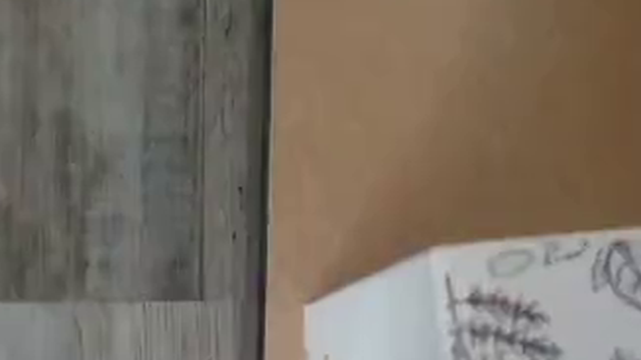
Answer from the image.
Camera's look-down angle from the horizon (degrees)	80
